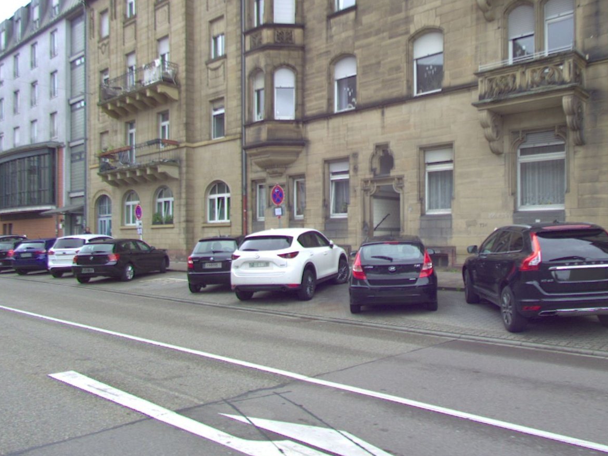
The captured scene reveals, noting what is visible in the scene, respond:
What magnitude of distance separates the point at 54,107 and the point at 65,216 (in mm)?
7531

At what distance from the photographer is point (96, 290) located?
17.0 meters

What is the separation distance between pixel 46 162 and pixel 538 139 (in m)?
35.1

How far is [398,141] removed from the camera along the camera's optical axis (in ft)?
55.3

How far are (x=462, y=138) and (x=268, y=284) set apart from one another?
7498 mm

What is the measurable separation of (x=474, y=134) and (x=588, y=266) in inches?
338

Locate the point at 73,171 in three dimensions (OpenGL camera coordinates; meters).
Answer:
(-14.95, 3.61, -36.12)

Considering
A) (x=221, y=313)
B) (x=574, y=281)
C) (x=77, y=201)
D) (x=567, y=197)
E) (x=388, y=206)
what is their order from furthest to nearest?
(x=77, y=201), (x=388, y=206), (x=567, y=197), (x=221, y=313), (x=574, y=281)

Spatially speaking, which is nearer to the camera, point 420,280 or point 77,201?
point 420,280

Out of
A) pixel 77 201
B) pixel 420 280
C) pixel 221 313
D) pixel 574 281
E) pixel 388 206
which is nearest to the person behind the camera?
pixel 574 281

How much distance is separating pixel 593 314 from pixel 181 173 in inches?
835

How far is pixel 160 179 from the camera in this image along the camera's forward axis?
2613 centimetres

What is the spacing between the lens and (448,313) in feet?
32.5

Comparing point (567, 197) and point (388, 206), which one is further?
point (388, 206)

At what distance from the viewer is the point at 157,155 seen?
27.0 metres

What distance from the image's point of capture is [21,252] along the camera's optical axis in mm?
22541

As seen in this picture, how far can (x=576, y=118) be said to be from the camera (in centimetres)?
1212

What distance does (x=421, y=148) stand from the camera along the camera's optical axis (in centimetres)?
1624

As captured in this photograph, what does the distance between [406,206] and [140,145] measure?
1687cm

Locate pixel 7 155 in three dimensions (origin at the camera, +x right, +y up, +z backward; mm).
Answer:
(-20991, 5066, -39862)

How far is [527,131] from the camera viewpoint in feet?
45.3

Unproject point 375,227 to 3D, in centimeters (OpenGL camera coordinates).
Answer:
(252, 2, -1820)

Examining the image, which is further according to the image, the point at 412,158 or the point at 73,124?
the point at 73,124
